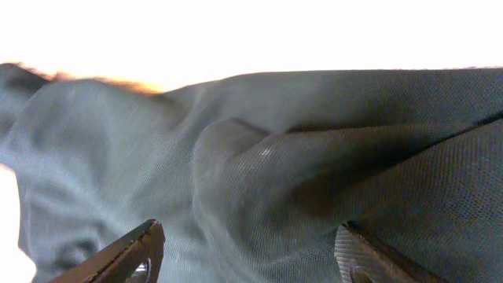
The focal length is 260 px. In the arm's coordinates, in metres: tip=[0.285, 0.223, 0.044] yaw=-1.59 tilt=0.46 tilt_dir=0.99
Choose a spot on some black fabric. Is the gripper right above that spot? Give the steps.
Black fabric: at (259, 157)
Going straight down, the gripper lands at: (256, 224)
Offset right in the image ≈ -0.001 m
Offset up in the image ≈ 0.025 m
Image right, in the arm's axes = (cos(yaw), sin(yaw)) = (cos(-1.59), sin(-1.59)) = (-0.019, -1.000)
Image up, in the arm's axes = (-sin(yaw), cos(yaw)) = (1.000, -0.019)
Move = offset right × image right + offset up × image up = -0.001 × (-0.019, -1.000) + 0.025 × (1.000, -0.019) = (0.025, 0.001) m
Goal = tip + move = (0.285, 0.223) + (0.025, 0.001) = (0.310, 0.224) m
Distance to move = √(0.025² + 0.001²) = 0.025 m
Lined up (within 0.02 m)? 0.025 ≥ 0.02, so no
